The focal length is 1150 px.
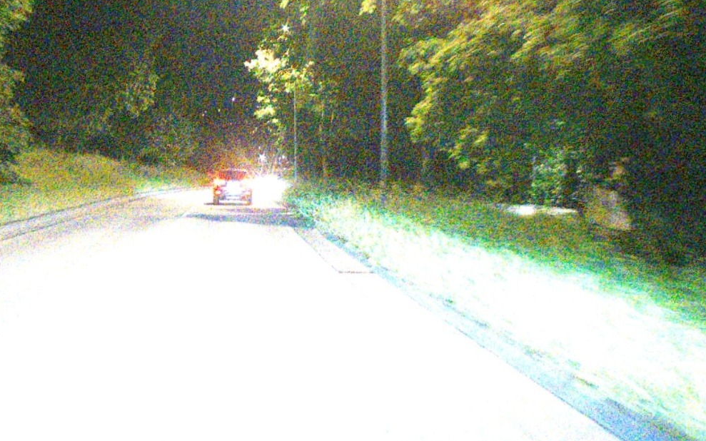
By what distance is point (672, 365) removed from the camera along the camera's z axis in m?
7.05

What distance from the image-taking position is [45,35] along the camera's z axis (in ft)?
169

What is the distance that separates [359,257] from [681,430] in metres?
14.1

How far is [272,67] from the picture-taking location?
54.0 metres

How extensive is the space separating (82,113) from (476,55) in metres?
45.4

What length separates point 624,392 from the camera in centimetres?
734

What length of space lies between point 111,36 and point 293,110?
19325 millimetres

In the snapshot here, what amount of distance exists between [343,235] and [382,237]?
213 inches

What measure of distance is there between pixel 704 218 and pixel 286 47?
37.7 m

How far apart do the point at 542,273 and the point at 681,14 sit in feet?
6.72

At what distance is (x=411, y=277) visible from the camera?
15.2 metres

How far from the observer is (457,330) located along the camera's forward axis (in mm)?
11449

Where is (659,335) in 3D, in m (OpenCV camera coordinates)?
(1.88, 0.68, 7.37)

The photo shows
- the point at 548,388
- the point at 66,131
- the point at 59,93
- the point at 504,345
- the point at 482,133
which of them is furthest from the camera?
the point at 66,131

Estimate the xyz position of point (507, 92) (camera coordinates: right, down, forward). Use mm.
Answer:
(1808, -1442, 13736)

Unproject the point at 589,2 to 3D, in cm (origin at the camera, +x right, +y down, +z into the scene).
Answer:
(227, -200, 1126)

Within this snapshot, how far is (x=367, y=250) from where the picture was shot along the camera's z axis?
64.8ft

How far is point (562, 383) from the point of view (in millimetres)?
8325

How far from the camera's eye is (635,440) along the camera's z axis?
693 centimetres

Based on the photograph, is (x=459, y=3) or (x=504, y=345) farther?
(x=459, y=3)

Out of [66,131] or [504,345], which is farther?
[66,131]

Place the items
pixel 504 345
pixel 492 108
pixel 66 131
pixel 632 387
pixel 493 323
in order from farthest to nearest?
pixel 66 131 → pixel 492 108 → pixel 493 323 → pixel 504 345 → pixel 632 387

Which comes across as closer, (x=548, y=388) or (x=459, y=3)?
(x=548, y=388)
